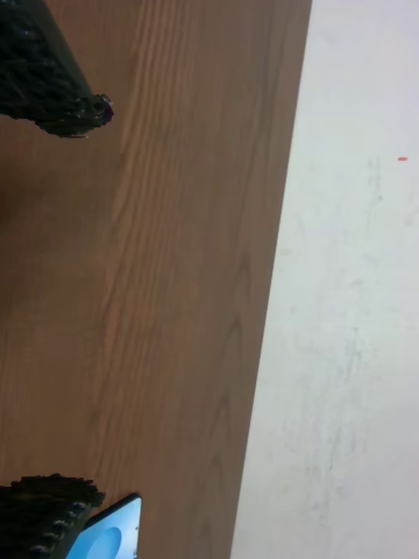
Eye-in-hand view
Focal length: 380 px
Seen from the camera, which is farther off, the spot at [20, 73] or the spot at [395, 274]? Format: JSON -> {"answer": "spot at [395, 274]"}
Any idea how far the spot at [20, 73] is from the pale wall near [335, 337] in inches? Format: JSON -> {"answer_in": 21.8}
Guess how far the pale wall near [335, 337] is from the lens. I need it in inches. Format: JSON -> {"answer_in": 22.3}
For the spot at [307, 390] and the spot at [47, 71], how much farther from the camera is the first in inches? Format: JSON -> {"answer_in": 19.7}
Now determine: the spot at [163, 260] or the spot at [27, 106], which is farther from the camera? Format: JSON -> {"answer": "spot at [163, 260]"}
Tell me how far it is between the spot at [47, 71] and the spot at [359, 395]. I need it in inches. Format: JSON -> {"answer_in": 22.3}
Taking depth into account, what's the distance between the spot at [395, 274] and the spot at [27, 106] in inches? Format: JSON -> {"answer_in": 21.1}
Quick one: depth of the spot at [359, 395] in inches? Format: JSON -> {"answer_in": 21.3}
